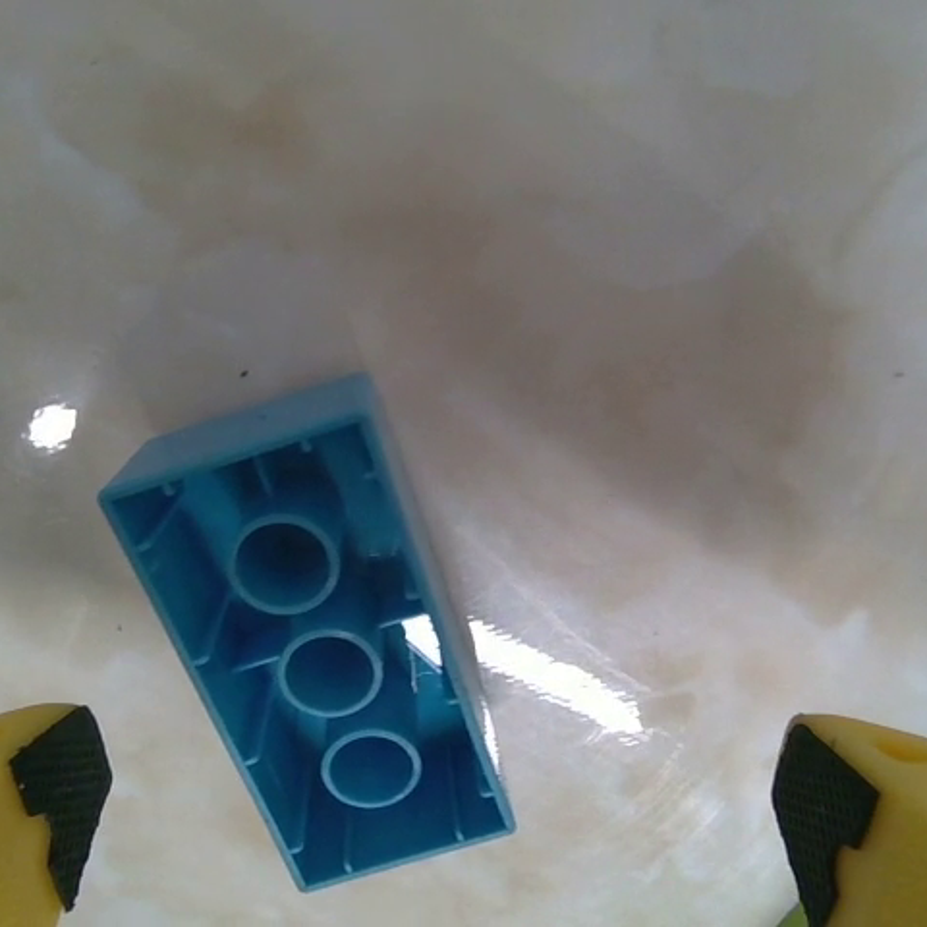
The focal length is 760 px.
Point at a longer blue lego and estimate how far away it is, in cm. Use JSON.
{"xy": [265, 522], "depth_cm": 9.1}
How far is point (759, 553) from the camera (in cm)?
11.9
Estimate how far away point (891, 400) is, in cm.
11.2
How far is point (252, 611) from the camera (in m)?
0.108
